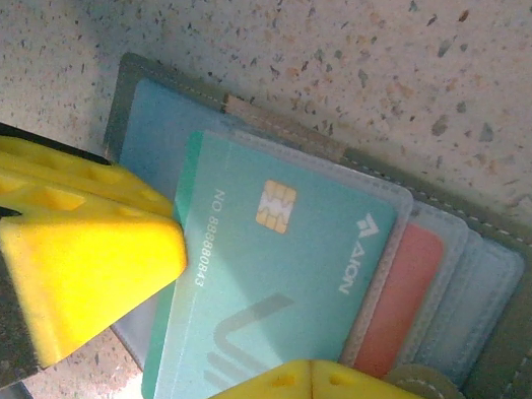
[request] If someone pokes the right side of the red card at (x=411, y=290) from the camera's perspective, does it slide closer or farther with respect to the teal card at (x=275, y=290)?
(a) farther
(b) closer
[reply] (b)
[request] If you numbered the teal card at (x=275, y=290) and the red card at (x=411, y=290) from right to left, which would get number 1: the red card at (x=411, y=290) or the teal card at (x=275, y=290)?
(a) the red card
(b) the teal card
[reply] (a)
